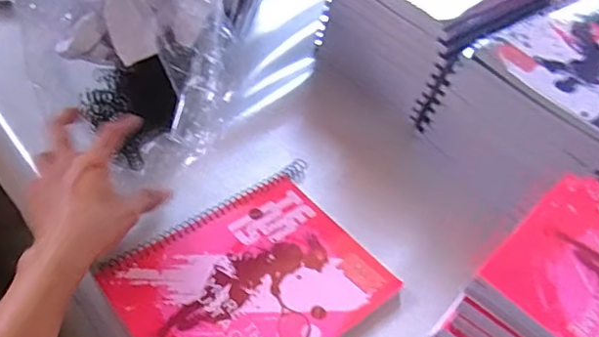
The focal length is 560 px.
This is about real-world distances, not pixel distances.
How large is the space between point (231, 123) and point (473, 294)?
0.954 ft

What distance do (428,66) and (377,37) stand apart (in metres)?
0.07

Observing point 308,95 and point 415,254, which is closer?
point 415,254

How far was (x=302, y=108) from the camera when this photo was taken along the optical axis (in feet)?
2.04

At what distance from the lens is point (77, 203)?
1.238 feet

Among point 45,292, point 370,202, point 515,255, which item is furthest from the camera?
point 370,202

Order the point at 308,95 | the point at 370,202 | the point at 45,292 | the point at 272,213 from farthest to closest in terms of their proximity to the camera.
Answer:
the point at 308,95 > the point at 370,202 > the point at 272,213 > the point at 45,292

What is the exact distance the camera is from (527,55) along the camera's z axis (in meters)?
0.52

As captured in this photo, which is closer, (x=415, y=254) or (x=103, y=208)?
(x=103, y=208)

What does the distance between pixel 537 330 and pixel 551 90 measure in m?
0.23

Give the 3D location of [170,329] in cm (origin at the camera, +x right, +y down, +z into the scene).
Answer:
(-9.4, 11.8, 39.4)

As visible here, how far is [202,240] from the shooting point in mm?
450

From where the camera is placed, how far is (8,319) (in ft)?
1.06

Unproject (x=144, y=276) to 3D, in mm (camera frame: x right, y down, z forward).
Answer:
(-120, 84, 417)

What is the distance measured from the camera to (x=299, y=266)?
0.45 meters

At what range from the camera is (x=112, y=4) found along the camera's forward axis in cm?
43.8

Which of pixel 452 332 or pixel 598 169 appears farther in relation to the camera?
pixel 598 169

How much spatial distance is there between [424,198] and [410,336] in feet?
0.51

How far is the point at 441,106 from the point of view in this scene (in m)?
0.56

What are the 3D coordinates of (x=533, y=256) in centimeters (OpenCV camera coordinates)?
(14.6, 5.6, 37.0)

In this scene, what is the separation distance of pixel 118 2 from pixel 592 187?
0.38 m

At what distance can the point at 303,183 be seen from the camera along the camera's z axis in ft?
1.71

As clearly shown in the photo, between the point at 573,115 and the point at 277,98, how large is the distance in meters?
0.28
